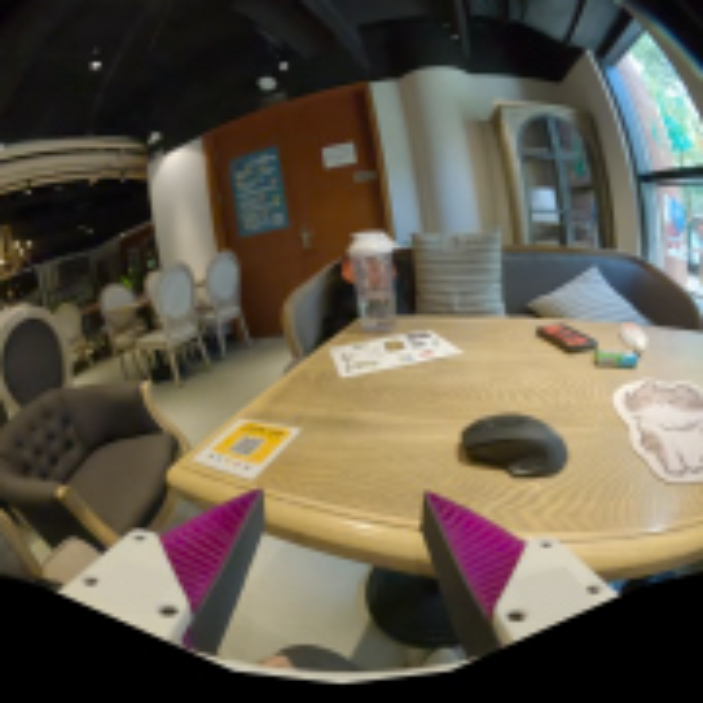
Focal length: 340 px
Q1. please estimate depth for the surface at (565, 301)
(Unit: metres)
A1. 1.27 meters

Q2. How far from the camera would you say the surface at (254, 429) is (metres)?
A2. 0.44 meters

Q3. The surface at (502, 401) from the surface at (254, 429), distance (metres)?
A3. 0.33 meters

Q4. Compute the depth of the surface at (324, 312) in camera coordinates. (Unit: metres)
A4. 1.60 meters

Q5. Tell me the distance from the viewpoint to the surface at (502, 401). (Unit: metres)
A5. 0.42 meters

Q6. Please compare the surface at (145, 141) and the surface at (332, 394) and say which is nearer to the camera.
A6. The surface at (332, 394)

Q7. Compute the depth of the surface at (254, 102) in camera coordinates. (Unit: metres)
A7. 2.58 meters

